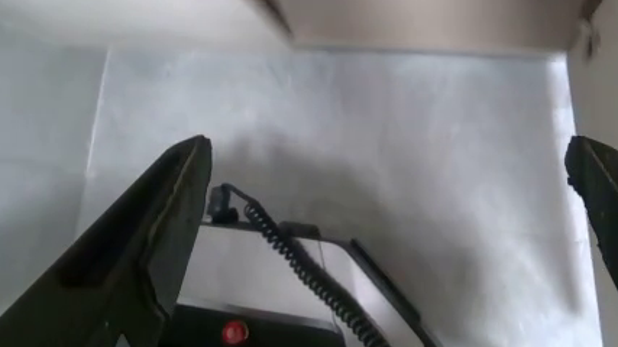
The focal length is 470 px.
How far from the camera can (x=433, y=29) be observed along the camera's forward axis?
61.7cm

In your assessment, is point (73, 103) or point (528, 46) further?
point (73, 103)

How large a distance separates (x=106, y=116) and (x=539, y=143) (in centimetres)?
75.5

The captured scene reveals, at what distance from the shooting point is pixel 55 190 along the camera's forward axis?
2.843ft

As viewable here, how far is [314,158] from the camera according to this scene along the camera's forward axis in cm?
79.5

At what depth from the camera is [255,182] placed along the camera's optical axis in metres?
0.82

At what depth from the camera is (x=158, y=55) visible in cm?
89.6

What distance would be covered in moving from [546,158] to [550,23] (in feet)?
0.68

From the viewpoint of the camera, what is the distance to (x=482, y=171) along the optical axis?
0.71 metres

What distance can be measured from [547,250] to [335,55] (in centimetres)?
45.9

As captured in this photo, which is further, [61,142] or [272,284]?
[61,142]

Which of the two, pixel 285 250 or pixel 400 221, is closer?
pixel 285 250

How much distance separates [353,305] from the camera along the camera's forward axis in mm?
505

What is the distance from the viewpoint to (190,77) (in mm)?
874

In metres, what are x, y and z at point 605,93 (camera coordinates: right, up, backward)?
(0.310, 0.084, -0.463)

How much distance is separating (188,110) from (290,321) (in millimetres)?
466

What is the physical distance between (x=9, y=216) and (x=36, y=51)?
26.3cm

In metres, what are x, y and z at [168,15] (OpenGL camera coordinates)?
(-0.170, 0.196, -0.601)

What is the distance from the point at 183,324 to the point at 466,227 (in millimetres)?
418

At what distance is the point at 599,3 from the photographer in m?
0.47

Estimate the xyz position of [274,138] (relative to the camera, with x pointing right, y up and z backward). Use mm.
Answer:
(-55, 62, -819)
